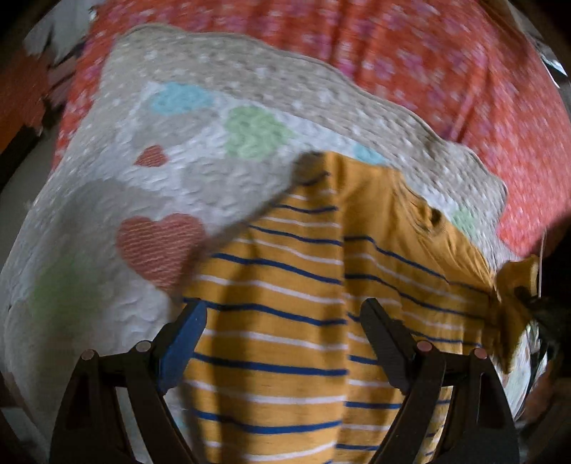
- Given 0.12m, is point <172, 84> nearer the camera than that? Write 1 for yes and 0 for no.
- 0
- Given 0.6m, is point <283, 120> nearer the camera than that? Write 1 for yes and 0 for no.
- 1
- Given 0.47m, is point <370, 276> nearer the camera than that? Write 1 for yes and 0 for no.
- 1
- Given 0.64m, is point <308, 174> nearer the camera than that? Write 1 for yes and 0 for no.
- 1
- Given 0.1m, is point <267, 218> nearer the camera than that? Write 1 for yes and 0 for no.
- 0
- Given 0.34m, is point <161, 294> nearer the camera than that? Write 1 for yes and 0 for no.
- 1
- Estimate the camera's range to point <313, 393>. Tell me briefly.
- From where the picture was taken, point <313, 393> is about 0.116m away.
